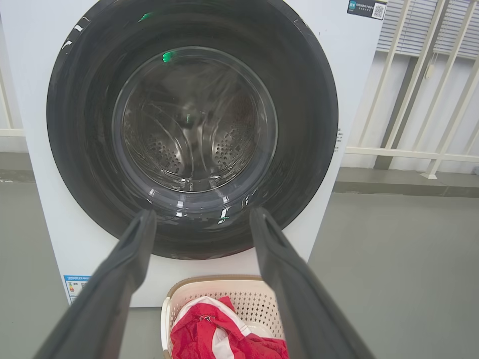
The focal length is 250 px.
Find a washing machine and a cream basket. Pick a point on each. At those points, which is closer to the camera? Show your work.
Washing machine: pixel (190, 96), depth ≈ 45.2 cm
Cream basket: pixel (252, 296), depth ≈ 63.2 cm
Comparison: 45.2 < 63.2
Closer: washing machine
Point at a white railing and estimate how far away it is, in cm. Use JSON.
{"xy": [440, 154], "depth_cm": 148.3}
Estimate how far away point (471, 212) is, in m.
1.346
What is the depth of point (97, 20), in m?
0.338
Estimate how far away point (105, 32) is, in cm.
34.8
